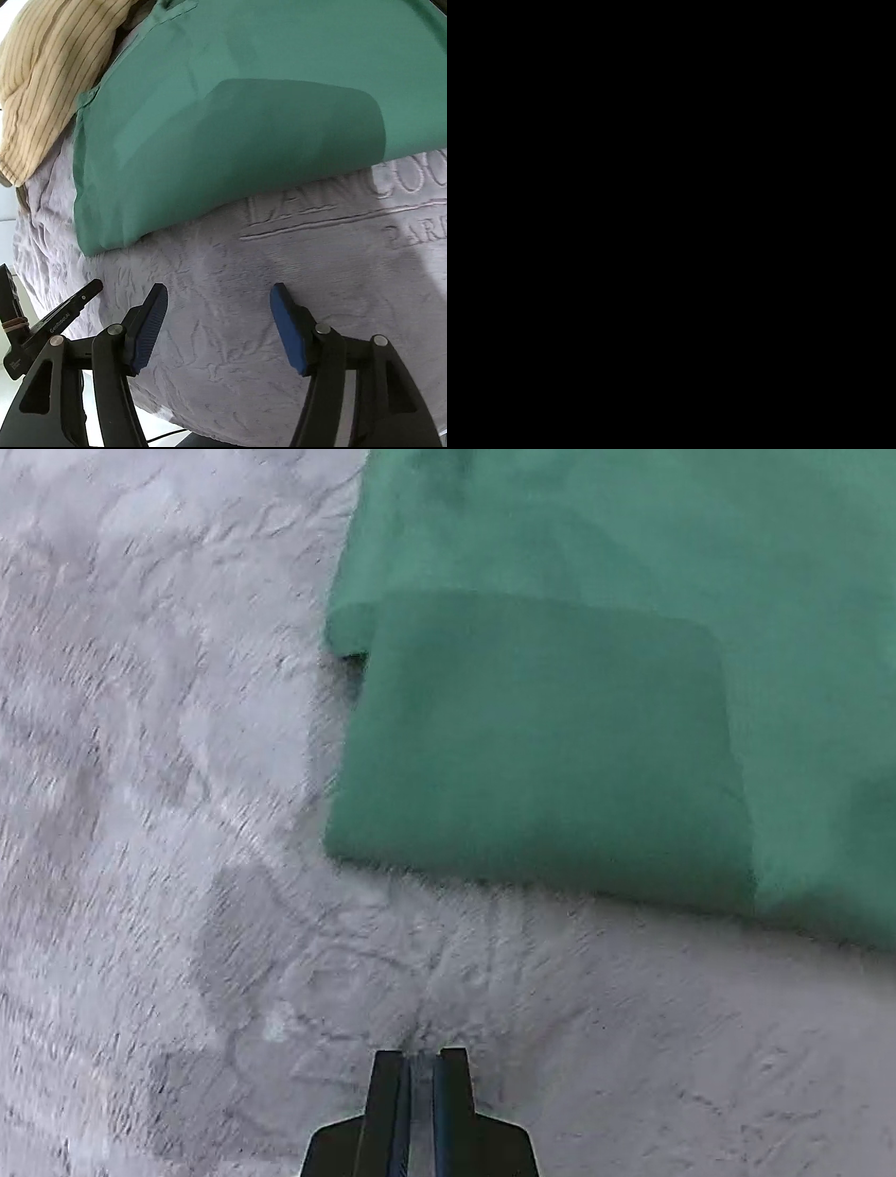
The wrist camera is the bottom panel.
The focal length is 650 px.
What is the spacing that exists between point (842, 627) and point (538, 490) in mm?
101

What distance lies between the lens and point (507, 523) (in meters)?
0.177

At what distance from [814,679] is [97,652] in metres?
0.198

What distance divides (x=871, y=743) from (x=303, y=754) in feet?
0.500

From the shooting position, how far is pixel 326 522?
0.586ft

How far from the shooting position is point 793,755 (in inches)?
6.08

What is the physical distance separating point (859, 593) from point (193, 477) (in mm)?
213

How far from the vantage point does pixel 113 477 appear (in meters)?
0.177

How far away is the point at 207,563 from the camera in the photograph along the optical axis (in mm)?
170

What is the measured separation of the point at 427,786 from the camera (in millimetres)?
150

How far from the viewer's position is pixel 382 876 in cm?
15.3

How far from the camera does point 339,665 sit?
0.544ft

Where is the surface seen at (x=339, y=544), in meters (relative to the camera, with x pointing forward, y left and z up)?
(0.176, 0.030, 0.078)

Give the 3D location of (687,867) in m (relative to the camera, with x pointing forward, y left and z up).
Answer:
(0.148, -0.057, -0.012)

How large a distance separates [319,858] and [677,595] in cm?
12.2

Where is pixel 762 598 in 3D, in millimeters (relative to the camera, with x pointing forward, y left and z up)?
(171, -92, 66)

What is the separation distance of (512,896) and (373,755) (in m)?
0.047

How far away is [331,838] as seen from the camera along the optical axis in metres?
0.151
